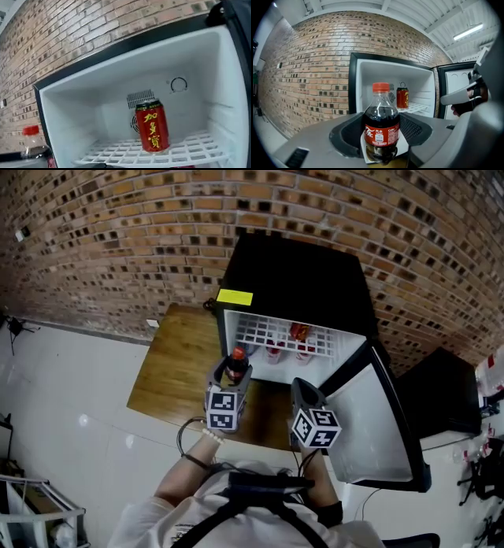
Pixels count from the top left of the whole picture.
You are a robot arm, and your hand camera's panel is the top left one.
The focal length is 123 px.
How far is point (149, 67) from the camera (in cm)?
26.0
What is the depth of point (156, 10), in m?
0.503
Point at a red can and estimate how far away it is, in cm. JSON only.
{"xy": [150, 127], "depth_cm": 24.6}
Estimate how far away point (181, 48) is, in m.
0.166
